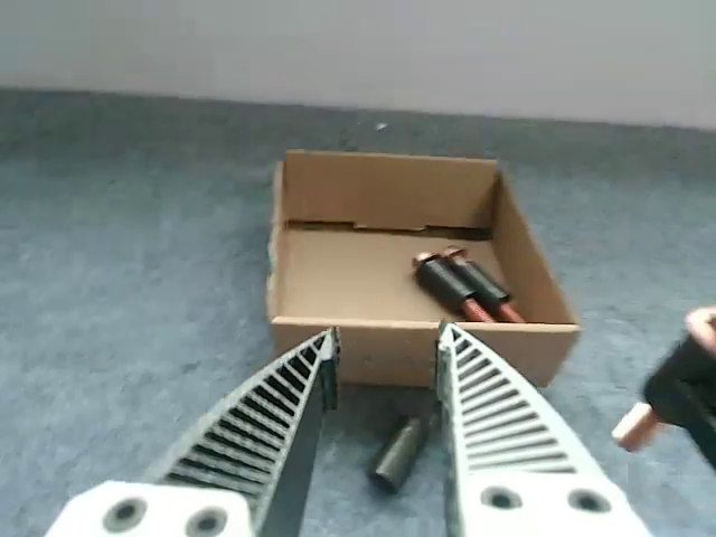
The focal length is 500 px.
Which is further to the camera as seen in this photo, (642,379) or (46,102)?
(46,102)

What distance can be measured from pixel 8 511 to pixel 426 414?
0.199 meters

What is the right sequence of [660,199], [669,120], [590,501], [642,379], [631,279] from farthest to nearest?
[669,120] → [660,199] → [631,279] → [642,379] → [590,501]

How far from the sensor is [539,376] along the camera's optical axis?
0.883ft

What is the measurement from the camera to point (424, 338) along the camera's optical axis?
243 millimetres

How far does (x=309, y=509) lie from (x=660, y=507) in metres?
0.173

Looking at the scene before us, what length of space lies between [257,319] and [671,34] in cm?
44.1

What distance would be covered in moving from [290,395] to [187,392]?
0.587 feet

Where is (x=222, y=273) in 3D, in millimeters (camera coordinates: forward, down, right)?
(326, 3, -88)

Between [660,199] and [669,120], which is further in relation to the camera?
[669,120]

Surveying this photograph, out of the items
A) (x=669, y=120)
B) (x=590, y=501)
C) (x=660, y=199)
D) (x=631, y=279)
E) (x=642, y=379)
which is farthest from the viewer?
(x=669, y=120)

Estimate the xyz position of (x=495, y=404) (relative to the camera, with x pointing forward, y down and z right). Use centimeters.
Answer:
(9.6, 2.6, 2.6)

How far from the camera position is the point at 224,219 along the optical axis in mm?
361

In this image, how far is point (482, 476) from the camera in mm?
79

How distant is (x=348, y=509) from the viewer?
0.770 ft

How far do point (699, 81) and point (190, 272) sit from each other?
0.498 meters

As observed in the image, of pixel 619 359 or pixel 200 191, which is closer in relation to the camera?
pixel 619 359

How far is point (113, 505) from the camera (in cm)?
7.3

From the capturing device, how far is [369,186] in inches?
13.73

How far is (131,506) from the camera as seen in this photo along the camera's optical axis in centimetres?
7.4

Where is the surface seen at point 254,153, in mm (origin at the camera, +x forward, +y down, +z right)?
(418, -95, -86)

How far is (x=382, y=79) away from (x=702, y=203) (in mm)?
300

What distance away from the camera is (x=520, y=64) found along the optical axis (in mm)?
466
